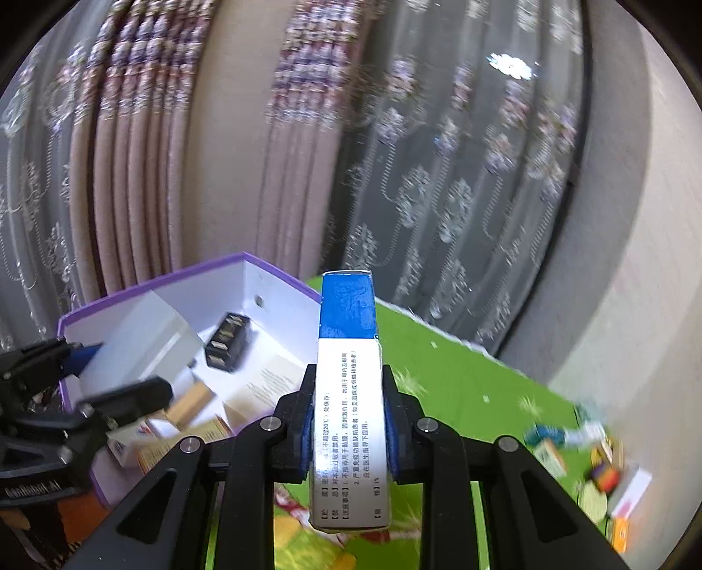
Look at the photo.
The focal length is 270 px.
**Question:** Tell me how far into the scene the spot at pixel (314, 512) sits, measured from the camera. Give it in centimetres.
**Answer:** 6.6 centimetres

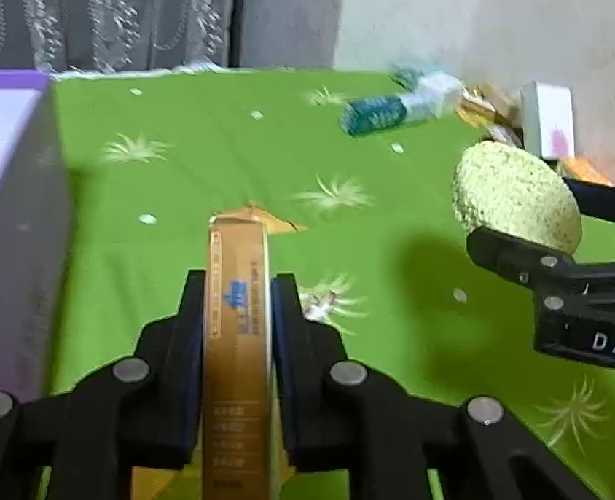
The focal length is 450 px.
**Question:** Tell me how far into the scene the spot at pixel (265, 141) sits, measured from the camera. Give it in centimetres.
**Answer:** 41.8 centimetres

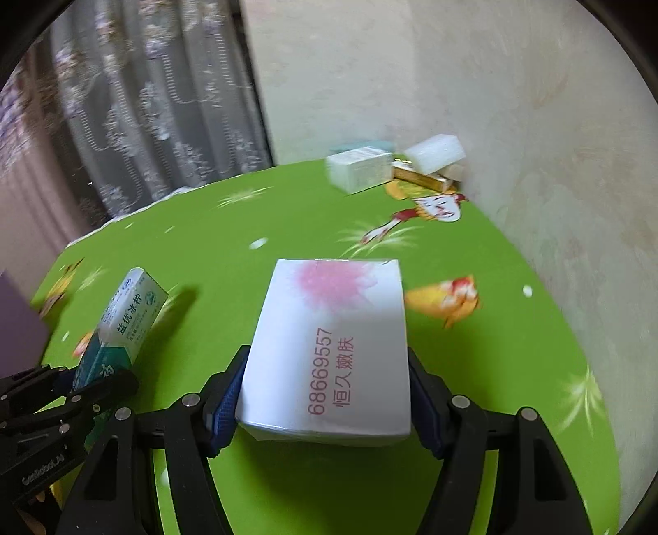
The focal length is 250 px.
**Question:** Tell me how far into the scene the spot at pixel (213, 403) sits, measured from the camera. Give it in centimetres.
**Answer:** 7.2 centimetres

